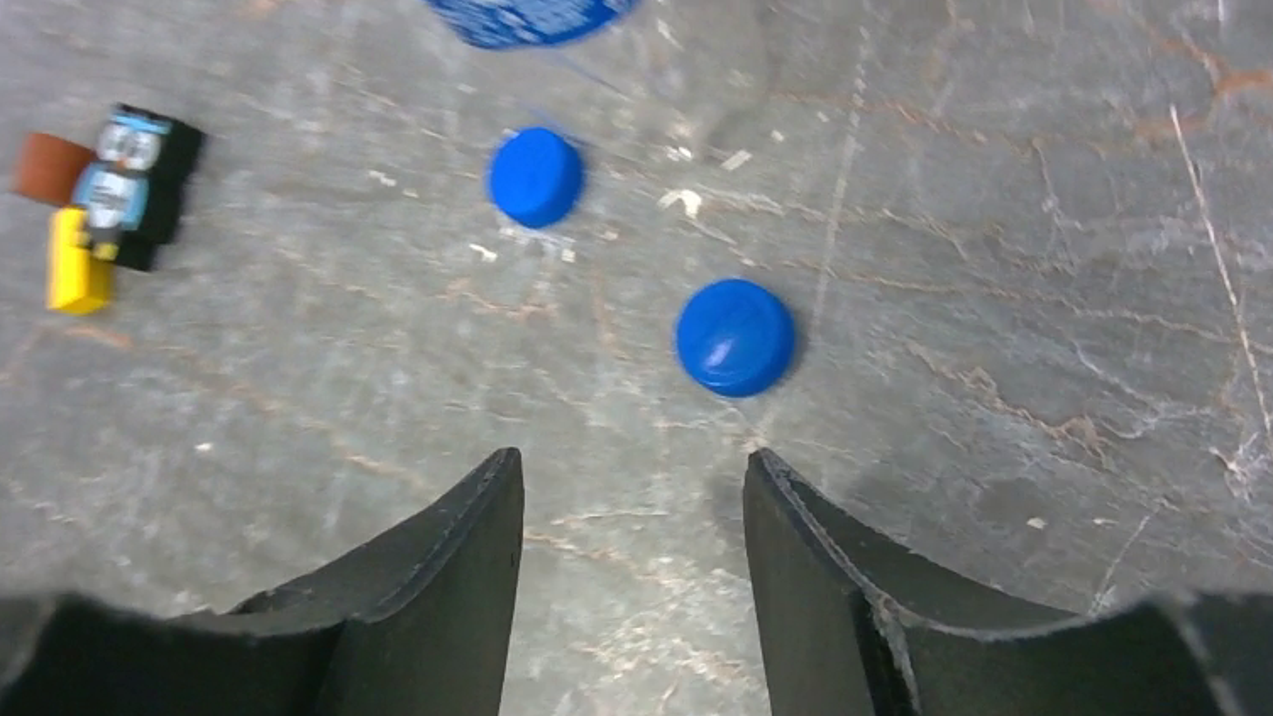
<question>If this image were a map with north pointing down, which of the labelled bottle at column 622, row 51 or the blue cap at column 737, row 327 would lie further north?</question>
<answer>the blue cap</answer>
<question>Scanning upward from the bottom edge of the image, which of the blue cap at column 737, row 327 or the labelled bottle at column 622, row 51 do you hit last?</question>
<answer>the labelled bottle</answer>
